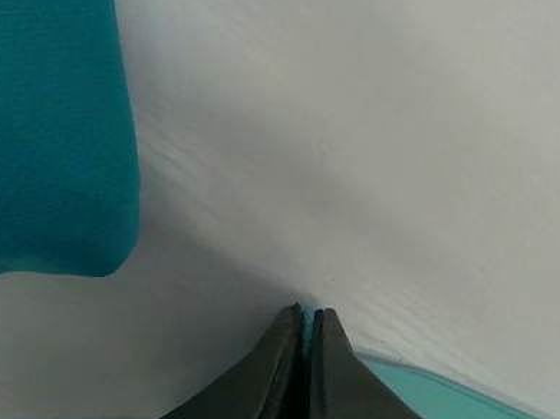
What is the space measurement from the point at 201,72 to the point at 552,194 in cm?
11.8

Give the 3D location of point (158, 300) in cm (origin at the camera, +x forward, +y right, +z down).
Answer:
(13.9, -2.9, 2.2)

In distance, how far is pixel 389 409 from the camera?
0.078 metres

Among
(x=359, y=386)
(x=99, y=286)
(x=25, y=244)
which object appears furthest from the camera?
(x=99, y=286)

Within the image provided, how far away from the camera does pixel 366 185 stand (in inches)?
6.11

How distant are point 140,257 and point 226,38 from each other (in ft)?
0.182

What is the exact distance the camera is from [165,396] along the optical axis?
0.142m

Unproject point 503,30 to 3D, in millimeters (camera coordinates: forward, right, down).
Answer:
(164, 66, -52)

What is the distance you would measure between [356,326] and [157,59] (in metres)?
0.087

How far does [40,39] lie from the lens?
0.105 meters

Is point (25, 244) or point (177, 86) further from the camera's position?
point (177, 86)

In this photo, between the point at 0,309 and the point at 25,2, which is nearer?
the point at 25,2

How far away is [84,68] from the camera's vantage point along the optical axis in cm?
10.9

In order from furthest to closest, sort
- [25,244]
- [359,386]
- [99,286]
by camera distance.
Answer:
[99,286] > [25,244] > [359,386]

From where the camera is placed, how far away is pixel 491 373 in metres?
0.179

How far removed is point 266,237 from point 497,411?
0.105m

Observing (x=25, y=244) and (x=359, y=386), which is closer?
(x=359, y=386)

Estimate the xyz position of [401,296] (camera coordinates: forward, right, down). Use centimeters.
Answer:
(16.3, 3.6, 2.6)

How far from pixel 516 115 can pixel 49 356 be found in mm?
145

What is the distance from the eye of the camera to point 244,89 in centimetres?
14.0

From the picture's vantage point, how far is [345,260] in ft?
0.510

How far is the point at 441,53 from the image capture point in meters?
0.158

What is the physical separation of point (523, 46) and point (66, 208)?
136mm
